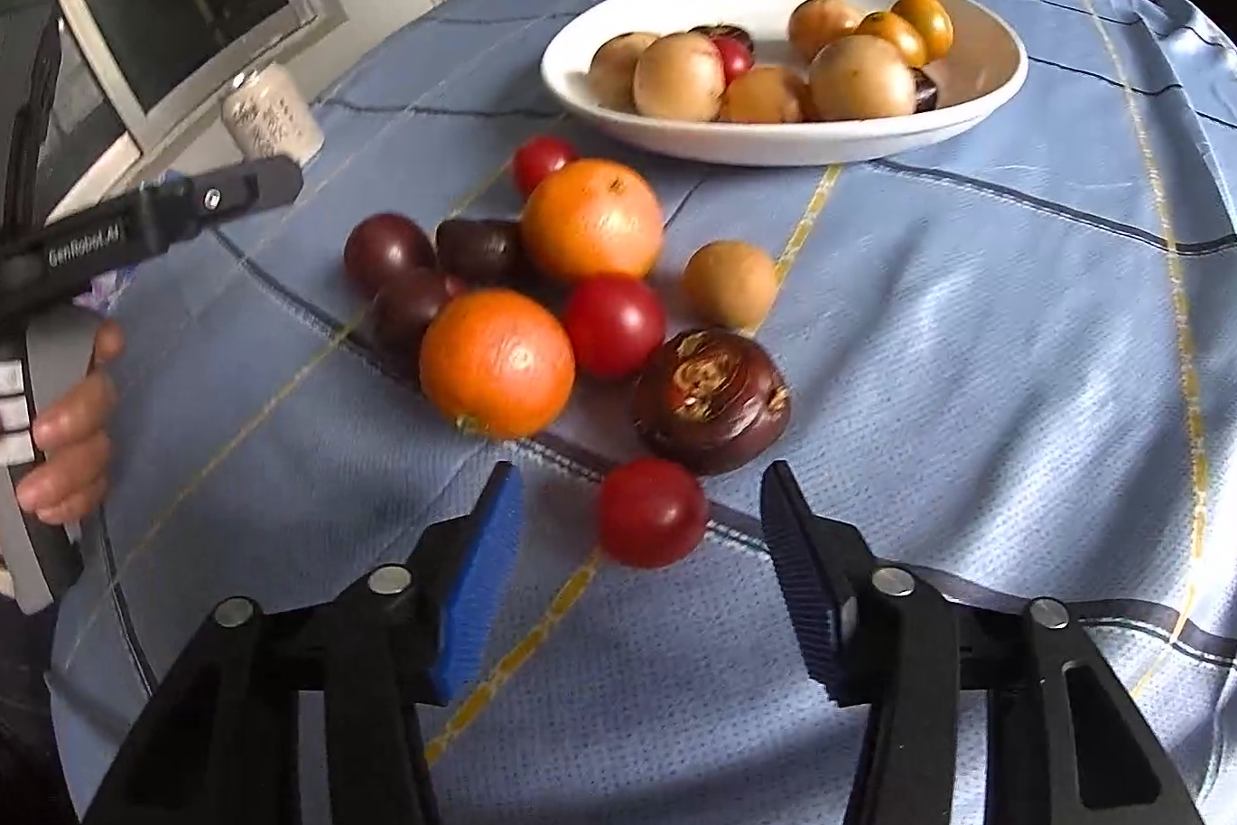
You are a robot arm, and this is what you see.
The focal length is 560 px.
<question>Tell me how wide the small red tomato @ (653, 510) is. Give it in cm. Roughly is fine. Answer in JSON.</question>
<answer>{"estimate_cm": 3}</answer>
<question>Which one is closer to the lens, the orange @ (593, 220) or the dark purple fruit @ (709, 404), in this image? Answer in JSON.</question>
<answer>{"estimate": "dark purple fruit"}</answer>
<question>Measured side to side, is the dark purple fruit @ (709, 404) larger than 1.9 cm? Answer in JSON.</question>
<answer>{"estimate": true}</answer>
